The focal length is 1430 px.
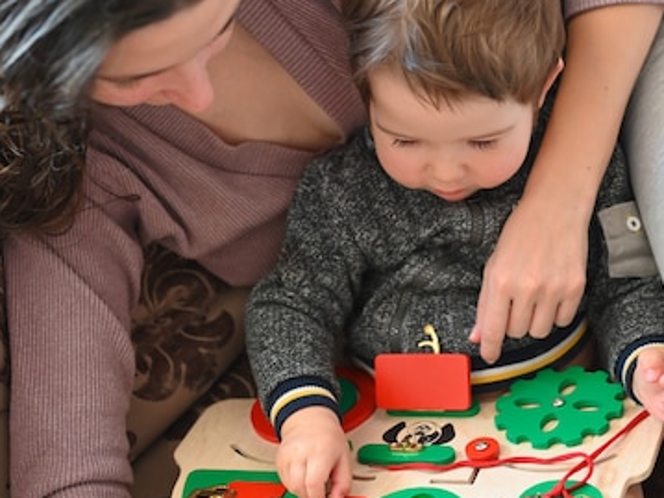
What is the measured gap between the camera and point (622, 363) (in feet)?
4.30

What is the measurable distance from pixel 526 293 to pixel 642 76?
0.90 ft

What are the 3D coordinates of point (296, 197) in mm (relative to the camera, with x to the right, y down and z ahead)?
(-35, -51, 1416)

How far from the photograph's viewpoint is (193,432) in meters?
1.39

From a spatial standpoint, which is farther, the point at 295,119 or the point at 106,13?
the point at 295,119

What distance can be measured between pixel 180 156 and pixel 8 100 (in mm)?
286

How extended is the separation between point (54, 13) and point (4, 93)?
12 centimetres

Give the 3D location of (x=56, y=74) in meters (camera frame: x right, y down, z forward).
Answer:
(-0.20, -0.13, 1.04)

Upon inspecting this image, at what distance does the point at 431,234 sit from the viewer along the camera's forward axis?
138 centimetres

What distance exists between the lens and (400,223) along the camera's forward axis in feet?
4.55

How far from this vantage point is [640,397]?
128cm

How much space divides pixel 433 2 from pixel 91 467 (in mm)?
498

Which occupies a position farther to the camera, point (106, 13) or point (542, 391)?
point (542, 391)

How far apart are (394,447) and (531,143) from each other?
33 centimetres

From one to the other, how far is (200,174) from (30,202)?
0.18 meters

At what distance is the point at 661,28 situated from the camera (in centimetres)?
144

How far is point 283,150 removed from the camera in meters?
1.41

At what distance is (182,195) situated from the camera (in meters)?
1.39

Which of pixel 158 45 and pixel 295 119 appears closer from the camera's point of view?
pixel 158 45

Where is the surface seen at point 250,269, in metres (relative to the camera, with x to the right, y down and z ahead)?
(-0.08, 0.02, 1.46)

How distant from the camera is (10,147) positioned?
1.22 meters
